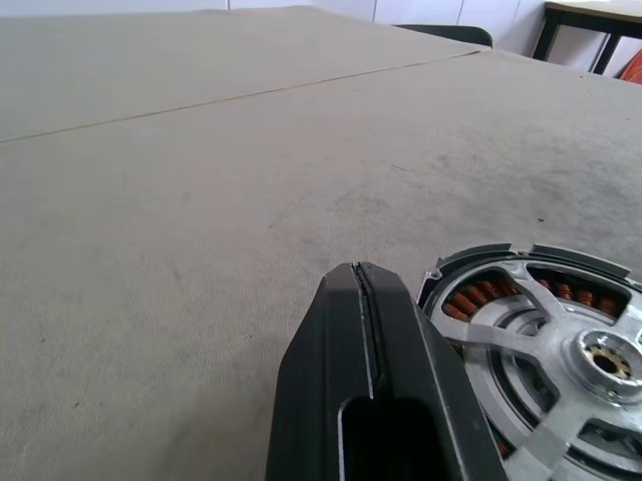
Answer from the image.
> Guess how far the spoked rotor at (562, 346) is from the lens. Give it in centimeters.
9.8 centimetres.
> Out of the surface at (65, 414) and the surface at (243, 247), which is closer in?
The surface at (65, 414).
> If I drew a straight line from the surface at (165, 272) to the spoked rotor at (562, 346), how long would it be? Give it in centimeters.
12.6 centimetres.
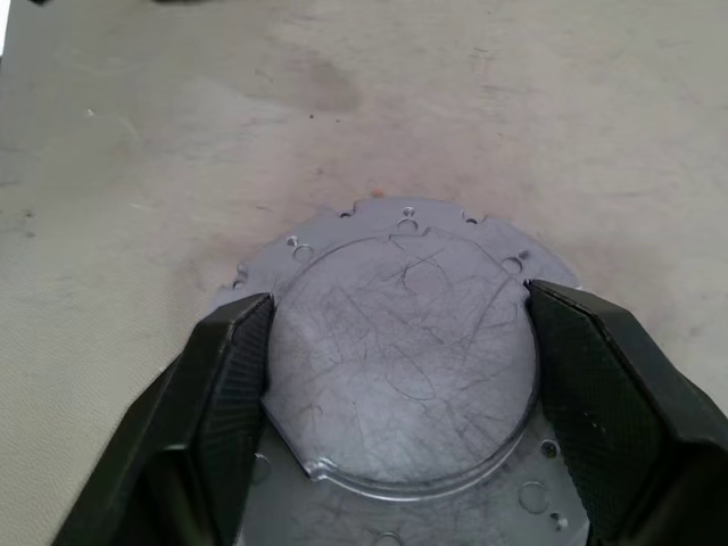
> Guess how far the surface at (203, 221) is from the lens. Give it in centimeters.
13.3 centimetres.
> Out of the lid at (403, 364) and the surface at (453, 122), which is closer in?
The lid at (403, 364).
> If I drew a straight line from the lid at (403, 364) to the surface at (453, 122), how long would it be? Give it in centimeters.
9.6 centimetres.
